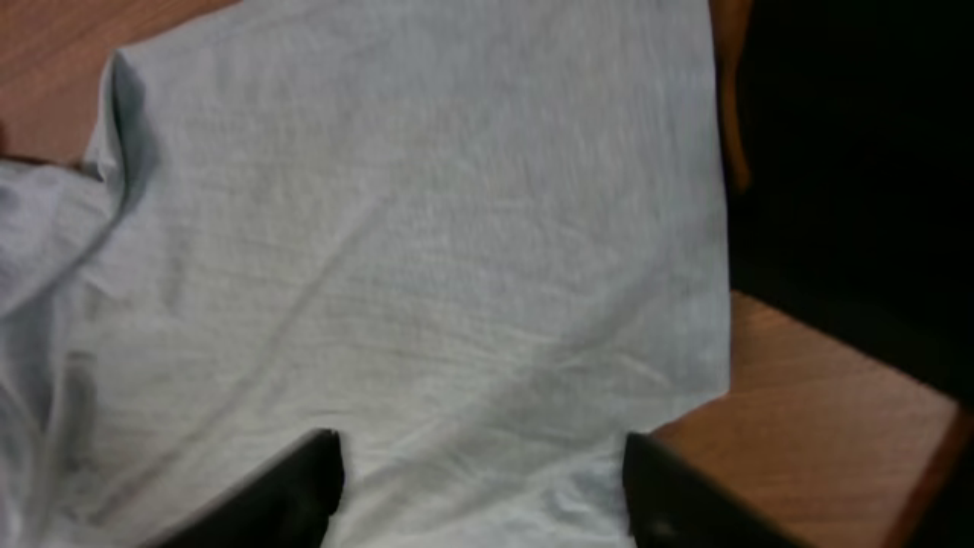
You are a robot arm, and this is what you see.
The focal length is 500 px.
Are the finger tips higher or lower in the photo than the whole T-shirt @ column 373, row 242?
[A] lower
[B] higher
[A] lower
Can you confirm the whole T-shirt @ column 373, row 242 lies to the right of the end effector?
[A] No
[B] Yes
[A] No
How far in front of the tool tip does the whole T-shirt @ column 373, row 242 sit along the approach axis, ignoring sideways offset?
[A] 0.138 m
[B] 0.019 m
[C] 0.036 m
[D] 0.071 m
[A] 0.138 m
